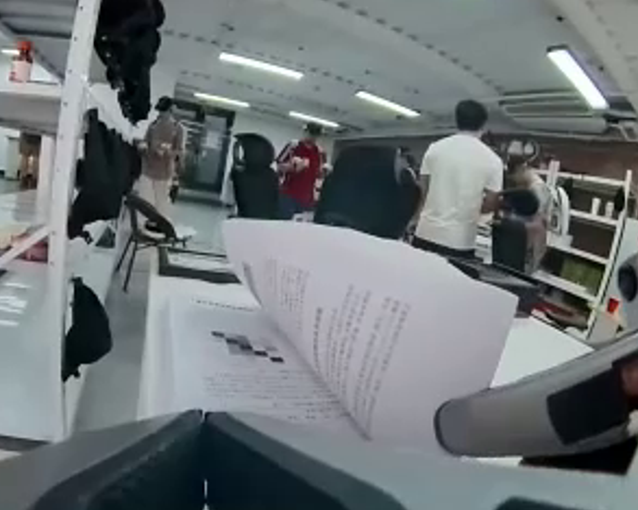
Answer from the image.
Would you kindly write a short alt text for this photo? Printed pages lie open on a white table, one of them lifted and curling, while several people stand in the room behind.
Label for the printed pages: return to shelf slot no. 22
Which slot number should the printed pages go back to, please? They should go back to shelf slot no. 22.
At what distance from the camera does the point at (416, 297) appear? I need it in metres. Looking through the camera, the point at (416, 297) is about 0.2 meters away.
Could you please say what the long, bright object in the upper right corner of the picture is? A ceiling light.
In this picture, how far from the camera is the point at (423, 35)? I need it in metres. The distance from the camera to the point at (423, 35) is 3.5 meters.
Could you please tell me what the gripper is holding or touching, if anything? It isn't clear that the gripper is holding anything, though there are printed pages just in front of it.
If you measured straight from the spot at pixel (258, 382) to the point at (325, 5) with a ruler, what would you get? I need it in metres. The 3D distance between the spot at pixel (258, 382) and the point at (325, 5) comes to 3.9 meters.
